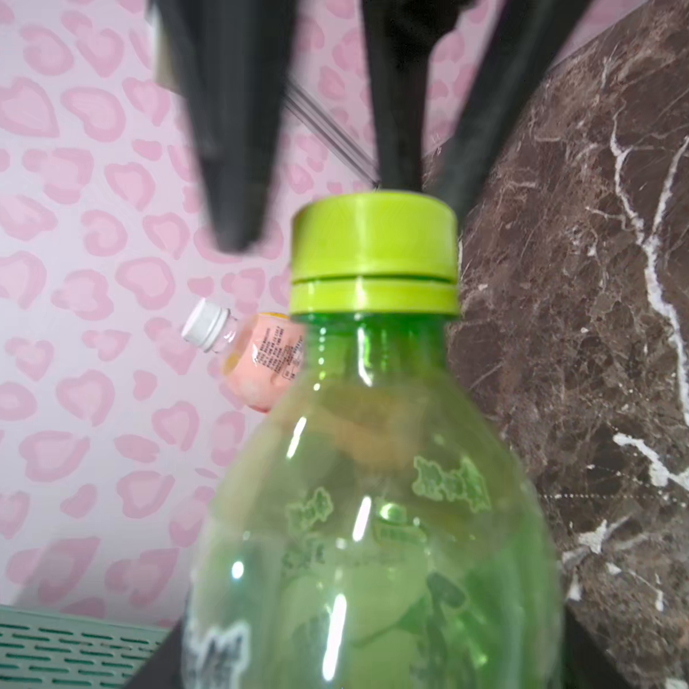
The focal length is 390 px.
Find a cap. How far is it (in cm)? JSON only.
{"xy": [372, 250], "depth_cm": 5.6}
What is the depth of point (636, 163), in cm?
30.9
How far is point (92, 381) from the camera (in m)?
0.49
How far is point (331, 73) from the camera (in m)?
0.67
